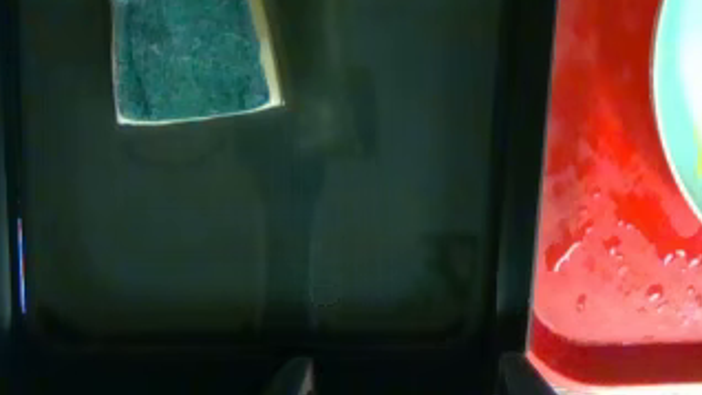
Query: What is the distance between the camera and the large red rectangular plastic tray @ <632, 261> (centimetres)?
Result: ~29.1 centimetres
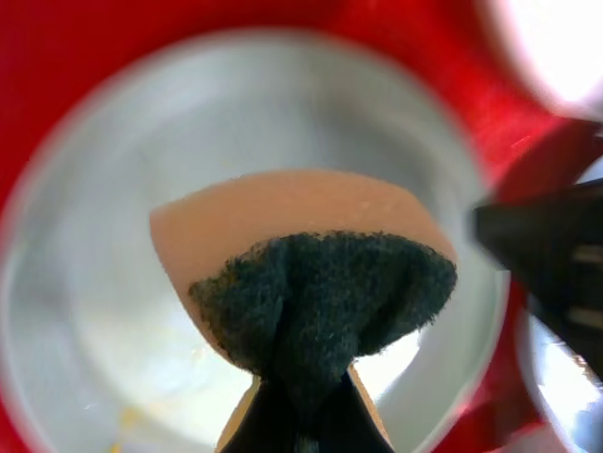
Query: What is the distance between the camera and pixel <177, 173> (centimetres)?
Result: ~14.9 centimetres
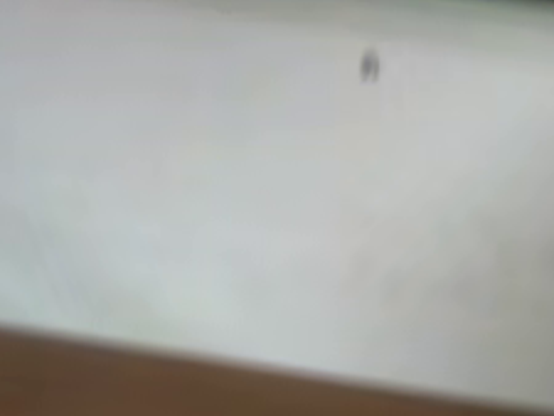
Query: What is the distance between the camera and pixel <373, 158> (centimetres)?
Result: ~72.1 centimetres
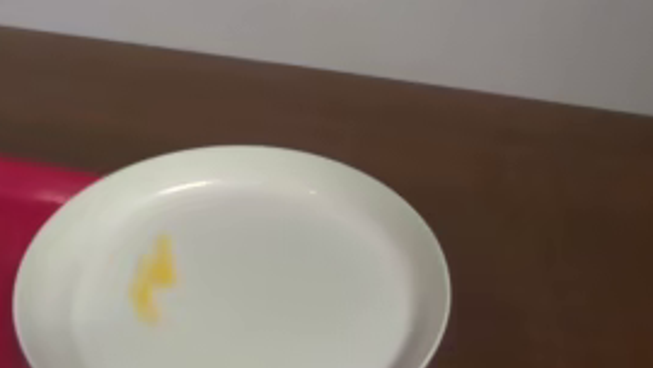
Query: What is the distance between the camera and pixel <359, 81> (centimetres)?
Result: ~61.9 centimetres
